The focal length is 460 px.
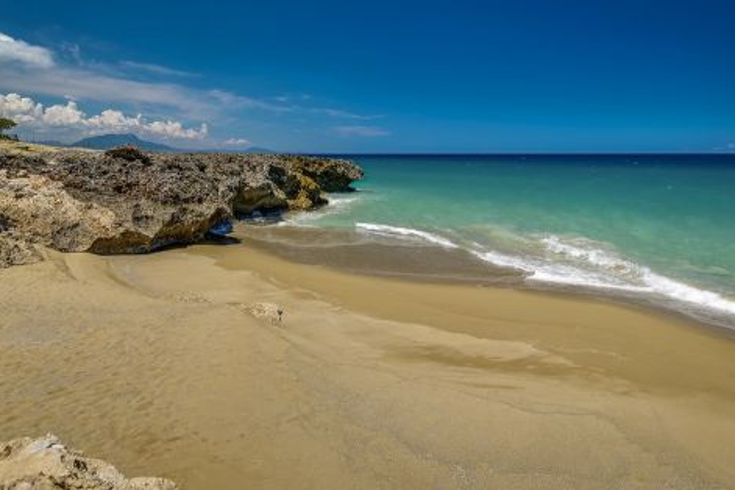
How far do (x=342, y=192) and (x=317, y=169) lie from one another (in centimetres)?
407

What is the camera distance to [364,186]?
2072 inches

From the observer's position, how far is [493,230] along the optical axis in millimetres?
23009

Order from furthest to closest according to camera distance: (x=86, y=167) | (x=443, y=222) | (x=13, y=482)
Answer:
(x=443, y=222)
(x=86, y=167)
(x=13, y=482)

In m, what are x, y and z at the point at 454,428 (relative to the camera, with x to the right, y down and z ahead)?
(1.11, 2.36, 6.03)

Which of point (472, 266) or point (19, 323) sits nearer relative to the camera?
point (19, 323)

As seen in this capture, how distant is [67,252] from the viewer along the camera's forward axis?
41.3 ft

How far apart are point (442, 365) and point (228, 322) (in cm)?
386

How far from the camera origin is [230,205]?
810 inches

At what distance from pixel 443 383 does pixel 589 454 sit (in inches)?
83.7

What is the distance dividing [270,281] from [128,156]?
14.9 meters

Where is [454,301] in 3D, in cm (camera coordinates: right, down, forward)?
(219, 143, 1171)

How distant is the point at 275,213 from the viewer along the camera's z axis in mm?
27519

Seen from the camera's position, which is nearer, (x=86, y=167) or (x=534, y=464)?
(x=534, y=464)

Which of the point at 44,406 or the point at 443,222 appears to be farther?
the point at 443,222

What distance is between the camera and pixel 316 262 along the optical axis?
51.8ft

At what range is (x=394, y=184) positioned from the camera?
5471 centimetres

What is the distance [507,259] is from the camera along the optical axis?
54.8 feet

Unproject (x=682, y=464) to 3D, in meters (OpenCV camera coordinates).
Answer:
(3.82, 2.66, 5.85)

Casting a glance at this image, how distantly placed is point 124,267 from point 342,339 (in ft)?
24.7

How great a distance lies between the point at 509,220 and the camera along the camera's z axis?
25999mm

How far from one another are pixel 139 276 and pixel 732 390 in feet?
42.1

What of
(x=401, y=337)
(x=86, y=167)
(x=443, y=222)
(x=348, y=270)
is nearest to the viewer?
(x=401, y=337)
